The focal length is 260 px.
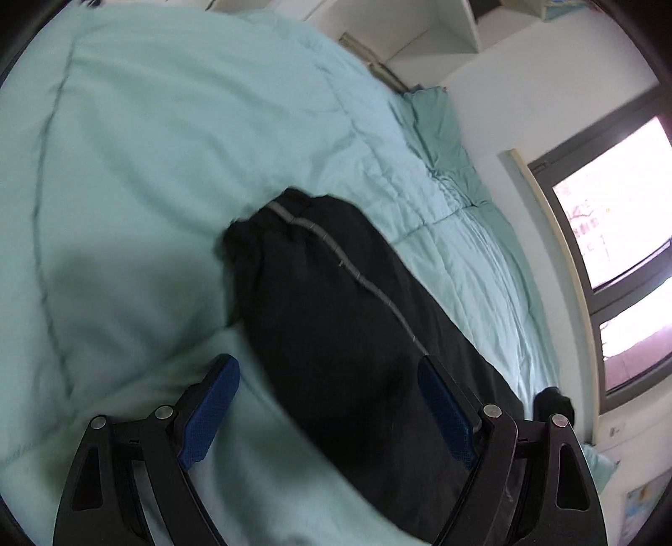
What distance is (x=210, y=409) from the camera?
75 millimetres

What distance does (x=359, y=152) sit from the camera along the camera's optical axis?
0.266 m

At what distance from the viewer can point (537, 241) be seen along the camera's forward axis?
0.555 meters

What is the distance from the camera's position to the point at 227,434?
0.281 feet

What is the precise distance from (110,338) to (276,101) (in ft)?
0.778

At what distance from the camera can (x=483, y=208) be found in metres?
0.576

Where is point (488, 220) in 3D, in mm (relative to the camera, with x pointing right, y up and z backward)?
(407, 170, -564)

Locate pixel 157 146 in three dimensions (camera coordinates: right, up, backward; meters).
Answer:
(-0.093, 0.075, -0.101)

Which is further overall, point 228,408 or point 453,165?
point 453,165

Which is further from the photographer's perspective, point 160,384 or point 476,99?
point 476,99

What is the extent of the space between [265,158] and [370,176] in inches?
5.38

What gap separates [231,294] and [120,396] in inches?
2.62

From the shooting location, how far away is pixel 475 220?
54.2cm

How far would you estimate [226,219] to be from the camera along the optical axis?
0.118 m

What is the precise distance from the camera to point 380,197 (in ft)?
0.825

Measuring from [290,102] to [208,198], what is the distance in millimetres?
172
